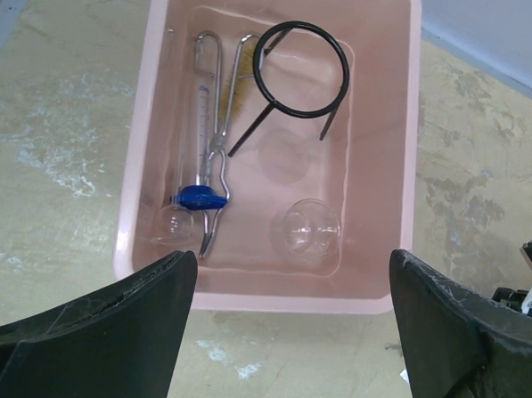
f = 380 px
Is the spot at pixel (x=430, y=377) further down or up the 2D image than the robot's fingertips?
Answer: Down.
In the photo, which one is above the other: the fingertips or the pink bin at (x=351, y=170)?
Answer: The pink bin at (x=351, y=170).
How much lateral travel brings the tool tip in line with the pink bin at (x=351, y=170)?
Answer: Right 0.051 m.
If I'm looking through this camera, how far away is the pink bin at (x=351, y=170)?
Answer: About 0.412 m.
